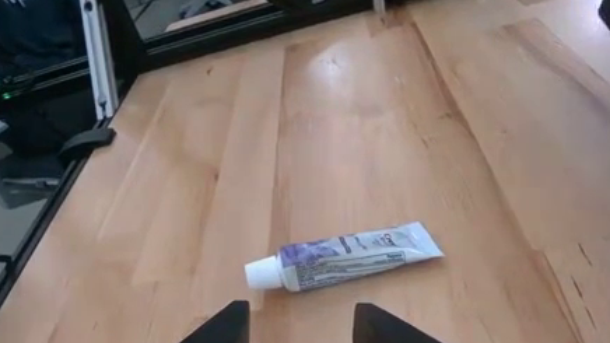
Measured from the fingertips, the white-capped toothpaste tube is 13.4 cm away.
